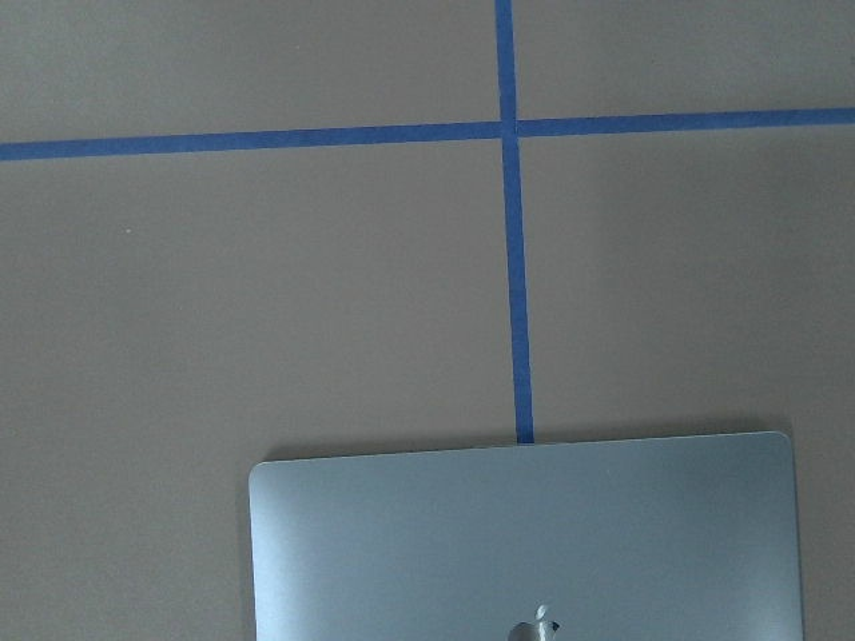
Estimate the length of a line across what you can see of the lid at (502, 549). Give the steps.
True size ~ 30.4 cm
Edge pixels: (252, 562), (798, 535)
Size in pixels = sqrt((798 - 252)**2 + (562 - 535)**2) = 547 px
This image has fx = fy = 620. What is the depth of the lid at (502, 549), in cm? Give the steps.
Depth = focal length * true size / size in pixels = 620 * 30.4 / 547 = 34.5 cm
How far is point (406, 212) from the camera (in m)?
0.358
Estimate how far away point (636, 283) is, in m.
0.359
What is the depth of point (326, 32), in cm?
35.8
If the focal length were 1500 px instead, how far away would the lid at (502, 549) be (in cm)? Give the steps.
Depth = focal length * true size / size in pixels = 1500 * 30.4 / 547 = 83.4 cm
